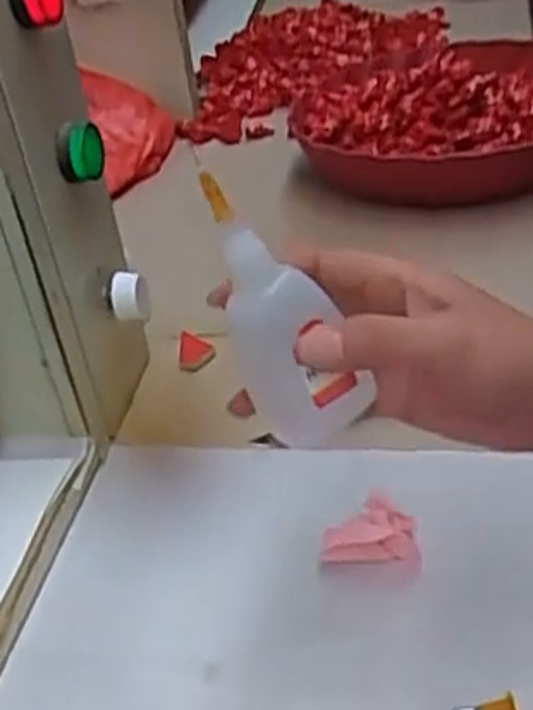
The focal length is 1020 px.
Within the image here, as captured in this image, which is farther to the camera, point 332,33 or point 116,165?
point 332,33

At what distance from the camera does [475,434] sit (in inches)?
15.27

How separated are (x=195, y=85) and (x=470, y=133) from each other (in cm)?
30.2

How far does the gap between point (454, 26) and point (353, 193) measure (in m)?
0.35

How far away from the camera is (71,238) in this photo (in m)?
0.51

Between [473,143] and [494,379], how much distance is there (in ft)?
1.32

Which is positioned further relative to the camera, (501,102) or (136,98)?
(136,98)

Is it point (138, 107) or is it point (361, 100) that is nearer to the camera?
point (361, 100)

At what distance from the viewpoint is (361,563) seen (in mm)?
445

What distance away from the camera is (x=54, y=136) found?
1.636 feet

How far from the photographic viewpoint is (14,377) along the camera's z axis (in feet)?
1.69

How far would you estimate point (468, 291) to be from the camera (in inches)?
14.85

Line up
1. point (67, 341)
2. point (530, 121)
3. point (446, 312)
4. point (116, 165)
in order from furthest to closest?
point (116, 165), point (530, 121), point (67, 341), point (446, 312)

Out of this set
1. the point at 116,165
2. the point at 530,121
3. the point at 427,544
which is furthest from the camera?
the point at 116,165

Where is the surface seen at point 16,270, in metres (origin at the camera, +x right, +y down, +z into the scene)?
(-0.115, -0.038, 0.473)

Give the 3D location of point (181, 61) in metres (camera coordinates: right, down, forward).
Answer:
(-0.075, -0.256, 0.922)

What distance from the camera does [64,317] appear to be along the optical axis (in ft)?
1.62

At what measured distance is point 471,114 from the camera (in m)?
0.73

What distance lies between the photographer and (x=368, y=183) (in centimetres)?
72.2

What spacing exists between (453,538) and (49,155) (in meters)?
0.26

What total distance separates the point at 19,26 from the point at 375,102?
13.85 inches

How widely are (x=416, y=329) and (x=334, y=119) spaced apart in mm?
456

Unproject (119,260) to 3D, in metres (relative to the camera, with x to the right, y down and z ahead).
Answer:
(-0.080, -0.051, 0.559)
